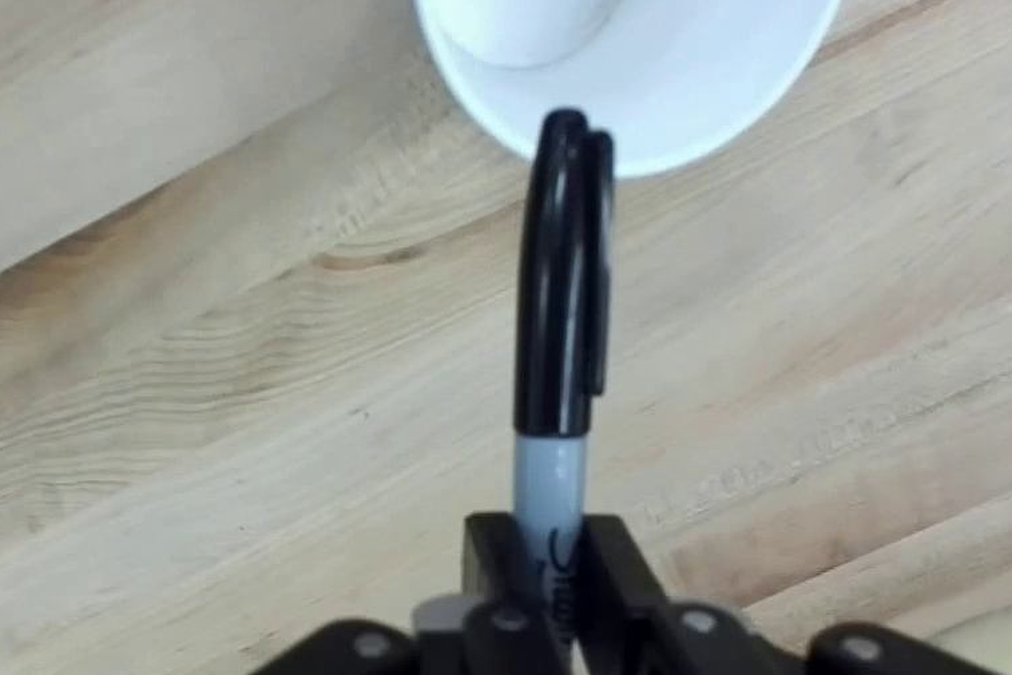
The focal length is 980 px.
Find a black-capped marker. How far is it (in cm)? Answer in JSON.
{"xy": [551, 358], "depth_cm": 15.2}
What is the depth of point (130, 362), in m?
0.332
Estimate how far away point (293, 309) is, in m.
0.328
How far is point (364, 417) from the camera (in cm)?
34.9
